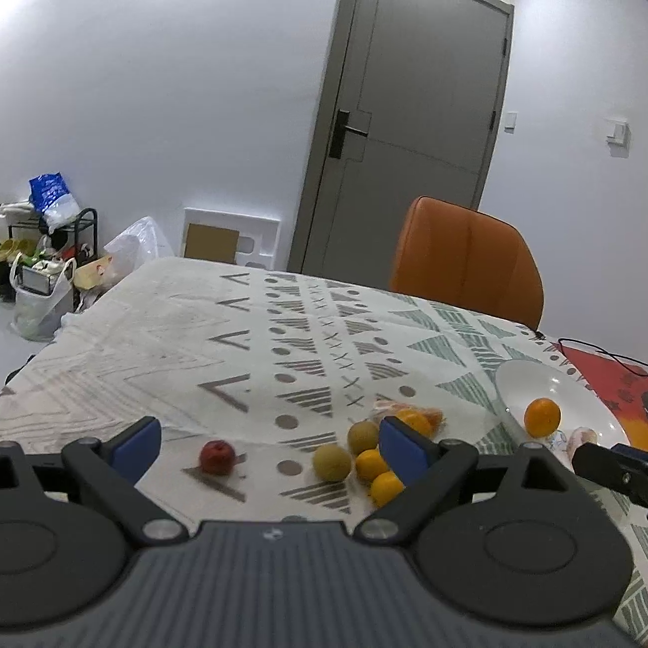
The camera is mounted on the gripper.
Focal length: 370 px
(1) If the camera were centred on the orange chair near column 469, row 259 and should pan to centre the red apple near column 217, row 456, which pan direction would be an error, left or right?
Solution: right
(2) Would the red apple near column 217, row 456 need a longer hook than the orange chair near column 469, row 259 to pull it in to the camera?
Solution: no
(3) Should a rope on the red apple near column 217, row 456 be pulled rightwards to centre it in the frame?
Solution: yes
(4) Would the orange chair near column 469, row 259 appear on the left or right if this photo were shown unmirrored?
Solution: right
